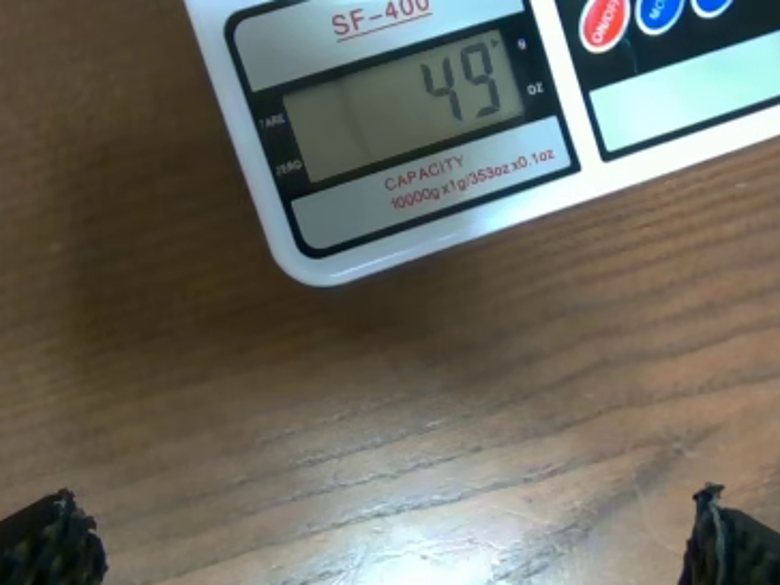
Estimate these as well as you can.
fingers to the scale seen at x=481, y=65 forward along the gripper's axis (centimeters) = 9
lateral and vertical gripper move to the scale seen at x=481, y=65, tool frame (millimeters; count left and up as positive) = (-19, 51)
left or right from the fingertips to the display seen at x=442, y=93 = right
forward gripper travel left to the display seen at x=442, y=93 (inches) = 3
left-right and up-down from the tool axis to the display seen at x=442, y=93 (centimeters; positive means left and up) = (-1, 5)
